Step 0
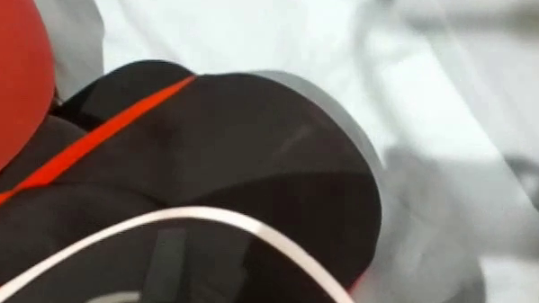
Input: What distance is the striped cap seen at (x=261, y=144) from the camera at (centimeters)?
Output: 27.2
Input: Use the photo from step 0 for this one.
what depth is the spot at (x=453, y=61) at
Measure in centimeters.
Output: 29.4
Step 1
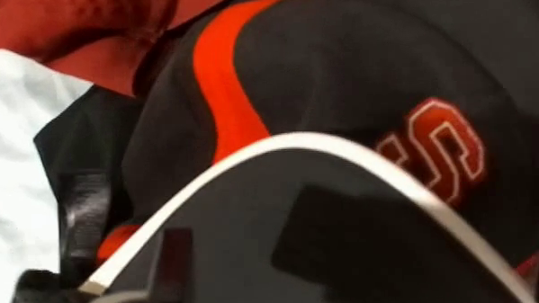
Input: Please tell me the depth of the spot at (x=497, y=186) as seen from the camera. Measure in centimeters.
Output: 21.4
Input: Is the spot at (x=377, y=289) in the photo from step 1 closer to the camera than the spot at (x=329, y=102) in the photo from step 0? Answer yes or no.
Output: Yes.
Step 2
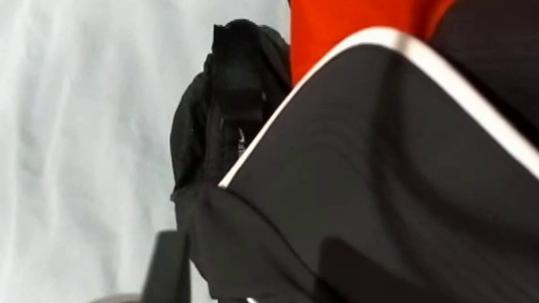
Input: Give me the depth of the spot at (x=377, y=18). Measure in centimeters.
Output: 21.5
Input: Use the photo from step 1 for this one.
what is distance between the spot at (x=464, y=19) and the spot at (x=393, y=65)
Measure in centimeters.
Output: 3.7
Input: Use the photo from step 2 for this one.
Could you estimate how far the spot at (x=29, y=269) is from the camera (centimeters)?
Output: 46.8
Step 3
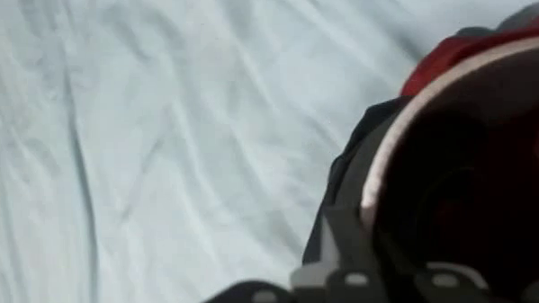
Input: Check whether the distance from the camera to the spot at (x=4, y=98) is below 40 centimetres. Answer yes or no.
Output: No.
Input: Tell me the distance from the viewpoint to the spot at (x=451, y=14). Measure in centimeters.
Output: 40.3
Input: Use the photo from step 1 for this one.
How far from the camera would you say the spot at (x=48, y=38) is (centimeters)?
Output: 30.5
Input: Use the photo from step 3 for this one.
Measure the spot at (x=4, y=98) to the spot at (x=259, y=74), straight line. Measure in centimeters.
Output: 56.8
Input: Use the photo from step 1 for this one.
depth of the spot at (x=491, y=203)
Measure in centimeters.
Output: 21.3
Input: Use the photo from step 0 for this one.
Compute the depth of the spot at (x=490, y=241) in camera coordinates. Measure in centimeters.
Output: 28.2
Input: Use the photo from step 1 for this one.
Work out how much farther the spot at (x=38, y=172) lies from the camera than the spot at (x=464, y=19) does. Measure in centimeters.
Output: 25.7
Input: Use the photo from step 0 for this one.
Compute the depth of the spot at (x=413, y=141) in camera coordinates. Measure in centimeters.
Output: 29.7
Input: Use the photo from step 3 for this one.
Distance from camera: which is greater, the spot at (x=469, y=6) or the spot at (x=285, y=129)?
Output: spot at (x=285, y=129)
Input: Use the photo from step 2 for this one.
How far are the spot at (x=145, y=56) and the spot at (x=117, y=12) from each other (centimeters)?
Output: 4.4
